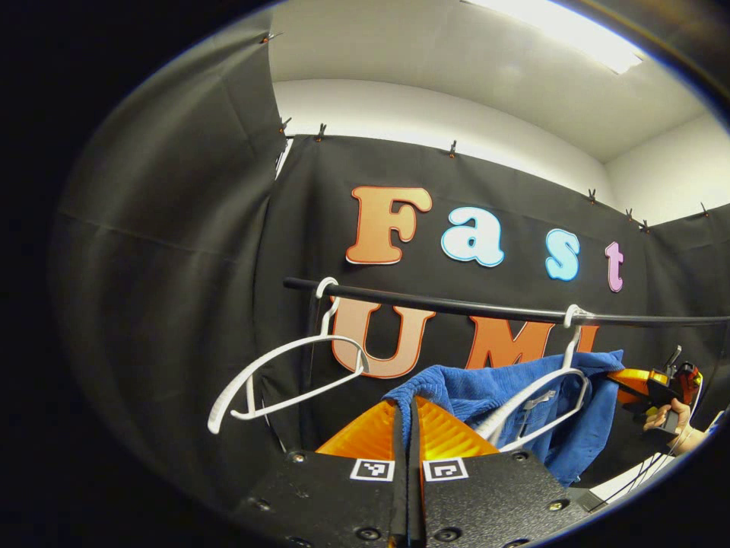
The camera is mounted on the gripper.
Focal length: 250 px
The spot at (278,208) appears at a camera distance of eighty-one centimetres.
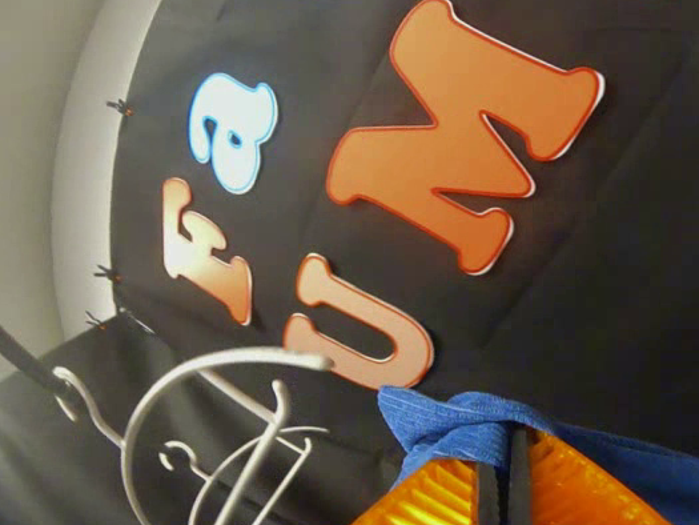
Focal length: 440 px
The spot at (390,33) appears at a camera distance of fifty-eight centimetres.
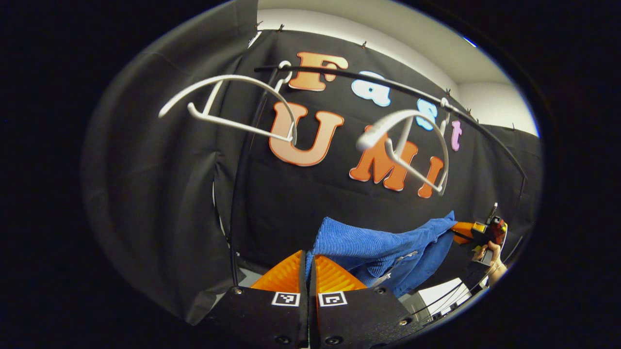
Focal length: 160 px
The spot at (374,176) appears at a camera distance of seventy-two centimetres.
